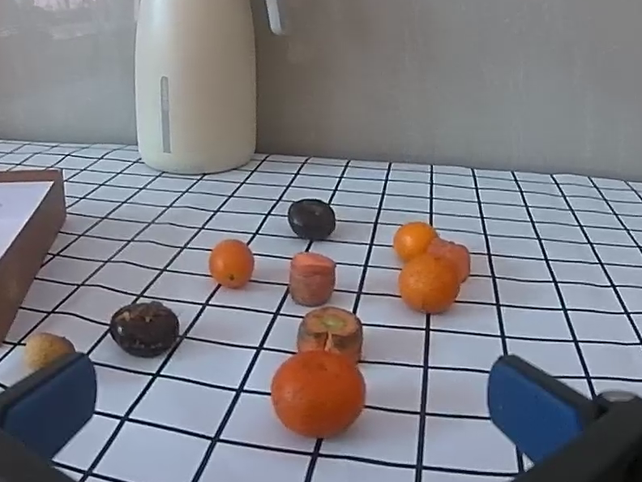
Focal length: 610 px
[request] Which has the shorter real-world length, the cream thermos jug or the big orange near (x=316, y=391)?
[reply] The big orange.
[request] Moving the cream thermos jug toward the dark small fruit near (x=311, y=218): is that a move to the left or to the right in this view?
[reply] Right.
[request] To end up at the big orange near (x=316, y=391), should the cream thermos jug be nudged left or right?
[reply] Right.
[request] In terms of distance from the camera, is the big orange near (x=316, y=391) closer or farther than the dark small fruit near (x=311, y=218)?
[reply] Closer.
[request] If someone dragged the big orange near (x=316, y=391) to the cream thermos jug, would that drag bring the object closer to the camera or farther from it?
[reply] Farther.
